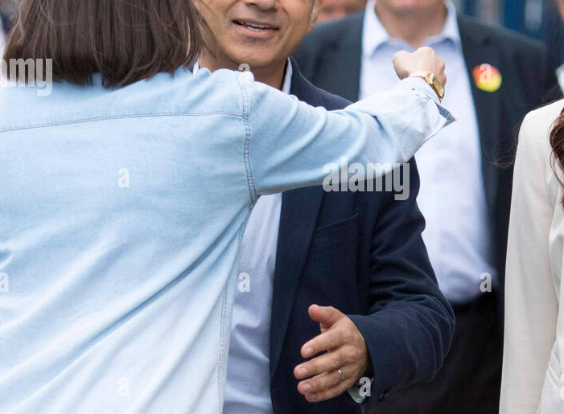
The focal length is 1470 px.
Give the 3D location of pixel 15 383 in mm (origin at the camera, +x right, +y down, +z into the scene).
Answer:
(-430, 287, 2398)

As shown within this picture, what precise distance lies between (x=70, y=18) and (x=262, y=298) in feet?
2.73

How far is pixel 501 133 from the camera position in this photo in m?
4.85

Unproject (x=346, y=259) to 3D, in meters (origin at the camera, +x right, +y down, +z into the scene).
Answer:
(0.14, 0.11, 3.11)

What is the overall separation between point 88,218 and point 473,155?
103 inches

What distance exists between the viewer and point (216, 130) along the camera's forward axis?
8.10ft

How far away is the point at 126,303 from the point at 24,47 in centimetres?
49

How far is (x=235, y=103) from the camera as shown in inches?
98.0

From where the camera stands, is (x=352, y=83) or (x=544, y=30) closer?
(x=352, y=83)

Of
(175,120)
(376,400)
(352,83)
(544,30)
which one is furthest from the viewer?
(544,30)

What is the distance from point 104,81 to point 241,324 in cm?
76

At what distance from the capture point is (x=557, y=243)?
9.99 feet

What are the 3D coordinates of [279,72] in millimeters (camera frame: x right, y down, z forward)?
(-5, -302, 3303)

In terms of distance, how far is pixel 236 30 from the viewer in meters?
3.21

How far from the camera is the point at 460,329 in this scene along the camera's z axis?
4.69m

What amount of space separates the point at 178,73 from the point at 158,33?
8cm

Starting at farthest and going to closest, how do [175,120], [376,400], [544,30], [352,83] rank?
[544,30] → [352,83] → [376,400] → [175,120]

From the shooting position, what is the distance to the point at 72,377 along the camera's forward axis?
237cm

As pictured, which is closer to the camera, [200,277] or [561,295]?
[200,277]

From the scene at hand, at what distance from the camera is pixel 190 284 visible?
2471 mm

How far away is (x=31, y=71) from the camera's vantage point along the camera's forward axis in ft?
8.24

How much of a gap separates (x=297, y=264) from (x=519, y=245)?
0.50m
